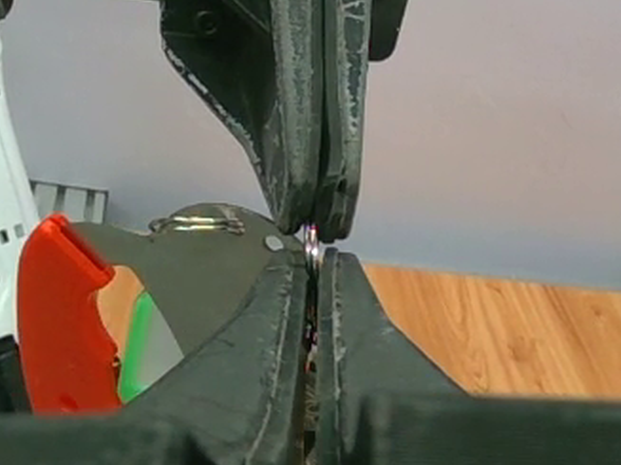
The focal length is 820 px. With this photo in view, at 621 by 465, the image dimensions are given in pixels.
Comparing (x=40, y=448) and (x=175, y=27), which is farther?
(x=175, y=27)

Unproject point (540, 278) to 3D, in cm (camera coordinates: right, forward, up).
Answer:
(28.2, 100.7, -5.4)

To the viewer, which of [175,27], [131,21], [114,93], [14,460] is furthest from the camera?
[114,93]

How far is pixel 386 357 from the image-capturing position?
0.095 m

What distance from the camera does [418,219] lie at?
91.8 centimetres

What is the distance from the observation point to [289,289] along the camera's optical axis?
0.401ft

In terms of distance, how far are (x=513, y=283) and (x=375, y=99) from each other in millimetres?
281

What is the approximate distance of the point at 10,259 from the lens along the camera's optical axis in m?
0.497

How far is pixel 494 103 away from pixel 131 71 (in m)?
0.363

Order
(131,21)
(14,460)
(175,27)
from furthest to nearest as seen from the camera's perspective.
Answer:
(131,21)
(175,27)
(14,460)

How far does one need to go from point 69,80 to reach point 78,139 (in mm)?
68

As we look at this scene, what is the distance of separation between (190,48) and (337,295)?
9.0 centimetres

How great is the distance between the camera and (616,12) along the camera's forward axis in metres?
0.771

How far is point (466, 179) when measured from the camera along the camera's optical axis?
889 millimetres

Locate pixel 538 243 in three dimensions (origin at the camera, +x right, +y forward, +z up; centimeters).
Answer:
(27.0, 96.9, -1.2)

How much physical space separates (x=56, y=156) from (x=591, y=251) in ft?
2.057

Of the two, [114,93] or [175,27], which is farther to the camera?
[114,93]

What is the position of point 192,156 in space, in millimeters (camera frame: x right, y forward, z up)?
(-120, 832, 79)

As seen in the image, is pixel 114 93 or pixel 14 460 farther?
pixel 114 93

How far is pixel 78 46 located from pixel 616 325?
64.7cm

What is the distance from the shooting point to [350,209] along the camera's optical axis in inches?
5.58

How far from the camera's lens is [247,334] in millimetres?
103

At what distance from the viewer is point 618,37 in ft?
2.591
